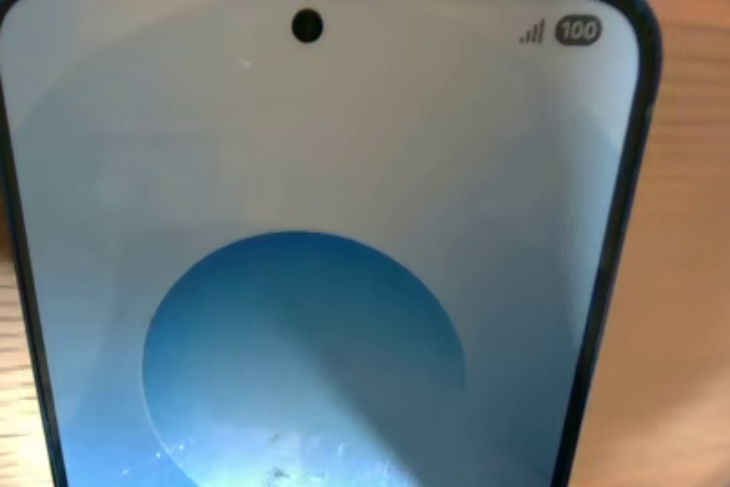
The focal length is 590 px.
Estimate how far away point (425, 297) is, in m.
0.077
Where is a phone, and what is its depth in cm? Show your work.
Location: (318, 180)
Edges: (28, 327), (600, 327)
Size in pixels = 600 - 28 = 572 px
Real size ≈ 7.6 cm
Distance from the camera = focal length · real size / size in pixels = 590 · 7.6 / 572 = 7.8 cm
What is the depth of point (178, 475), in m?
0.086
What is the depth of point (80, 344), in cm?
8.0
